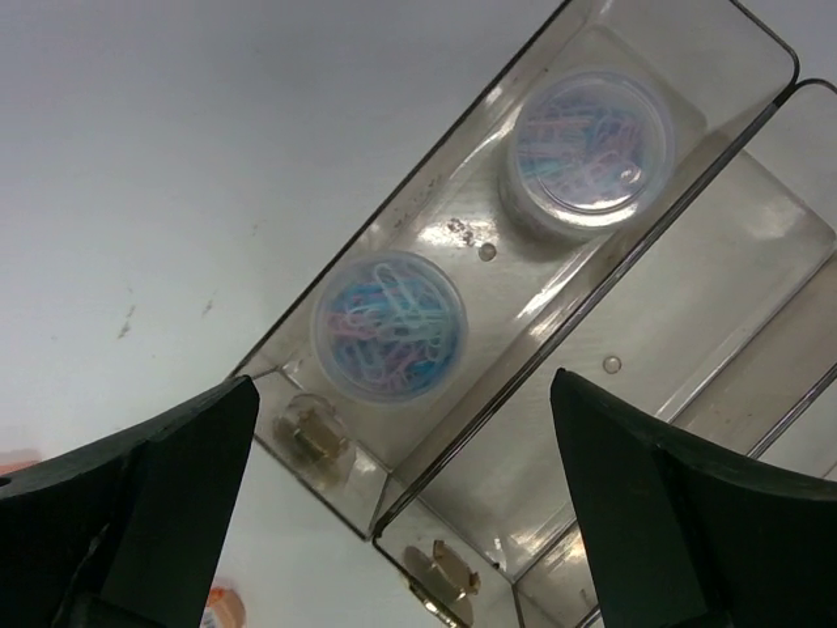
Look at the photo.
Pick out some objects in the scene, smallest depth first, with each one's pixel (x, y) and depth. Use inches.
1. clear plastic drawer: [593, 140], 7.5 in
2. round paper clip container: [387, 326], 7.6 in
3. round paper clip container: [590, 151], 7.6 in

